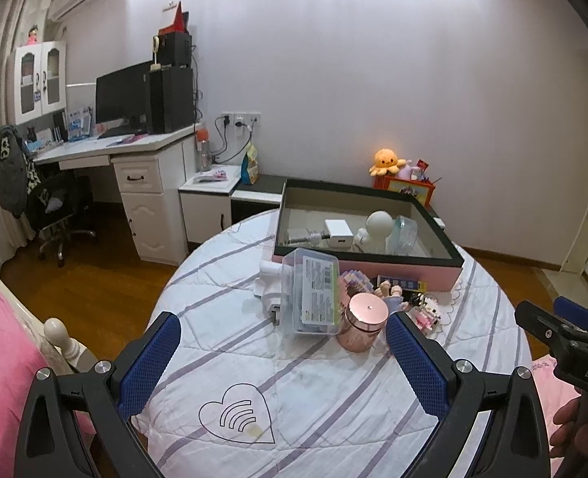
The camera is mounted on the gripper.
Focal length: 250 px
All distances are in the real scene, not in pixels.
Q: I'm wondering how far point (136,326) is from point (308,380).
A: Approximately 110.0 centimetres
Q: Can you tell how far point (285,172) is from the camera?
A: Approximately 153.1 centimetres
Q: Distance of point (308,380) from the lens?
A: Approximately 21.5 centimetres
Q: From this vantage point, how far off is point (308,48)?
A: Approximately 110.0 centimetres
